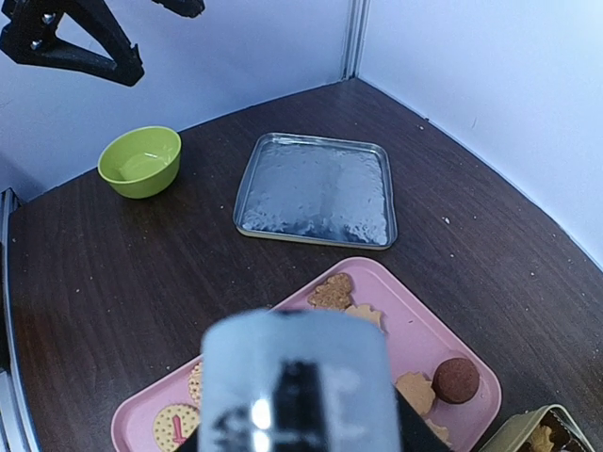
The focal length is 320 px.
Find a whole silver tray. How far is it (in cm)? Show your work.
Location: (311, 188)
Opposite edges: (241, 182), (392, 198)
Size in pixels = sqrt((392 - 241)^2 + (198 - 182)^2) = 152 px
True size ≈ 19.2 cm
Distance = focal length * true size / size in pixels = 320 * 19.2 / 152 = 40.4 cm
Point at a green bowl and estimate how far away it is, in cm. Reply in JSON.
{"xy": [138, 164], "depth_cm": 39.5}
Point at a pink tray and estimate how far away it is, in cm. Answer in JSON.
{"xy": [419, 341], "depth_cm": 27.9}
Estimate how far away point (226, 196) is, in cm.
38.7
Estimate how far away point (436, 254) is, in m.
0.350
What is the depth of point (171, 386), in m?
0.236
